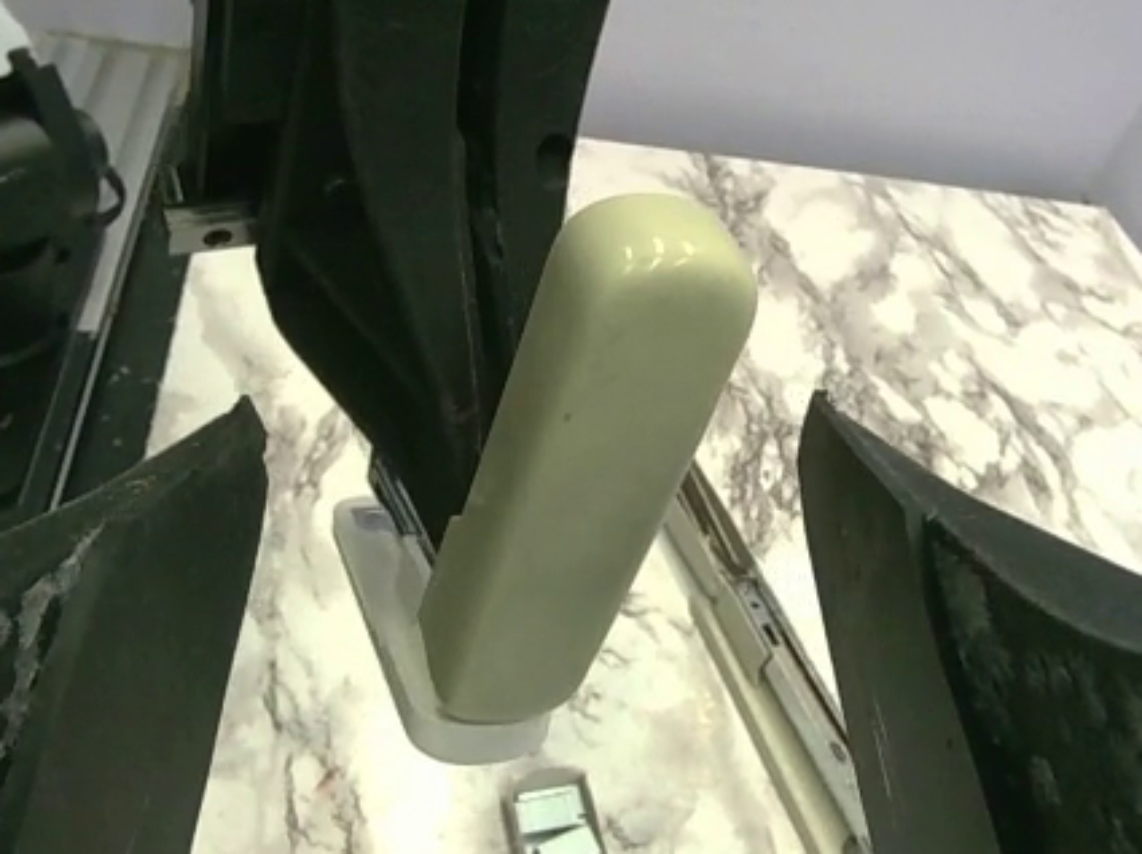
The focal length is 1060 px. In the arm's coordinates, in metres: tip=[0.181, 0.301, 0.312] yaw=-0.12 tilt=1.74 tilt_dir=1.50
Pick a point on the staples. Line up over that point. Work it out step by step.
Staples: at (568, 847)
Going straight down, the gripper lands at: (497, 538)
Error right in the picture ≈ 0.077 m
Error up in the picture ≈ 0.068 m, ignoring height (the point only appears below the landing spot because of the viewpoint)
Picture right, in the arm's axes = (cos(yaw), sin(yaw)) = (cos(-0.12), sin(-0.12)) = (0.993, -0.120)
Picture up, in the arm's axes = (-sin(yaw), cos(yaw)) = (0.120, 0.993)
Move = error right · picture right + error up · picture up = 0.077 · (0.993, -0.120) + 0.068 · (0.120, 0.993) = (0.085, 0.058) m
Goal = tip + move = (0.181, 0.301) + (0.085, 0.058) = (0.266, 0.359) m
Length of the move = √(0.085² + 0.058²) = 0.103 m
Already lined up (within 0.02 m)? 0.103 ≥ 0.02, so no
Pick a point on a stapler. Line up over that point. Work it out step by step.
Stapler: at (581, 457)
Going straight down, the gripper lands at: (497, 538)
Error right in the picture ≈ 0.009 m
Error up in the picture ≈ 0.003 m
Picture right, in the arm's axes = (cos(yaw), sin(yaw)) = (cos(-0.12), sin(-0.12)) = (0.993, -0.120)
Picture up, in the arm's axes = (-sin(yaw), cos(yaw)) = (0.120, 0.993)
Move = error right · picture right + error up · picture up = 0.009 · (0.993, -0.120) + 0.003 · (0.120, 0.993) = (0.009, 0.002) m
Goal = tip + move = (0.181, 0.301) + (0.009, 0.002) = (0.190, 0.303) m
Length of the move = √(0.009² + 0.002²) = 0.009 m
Already lined up (within 0.02 m)? 0.009 < 0.02, so yes
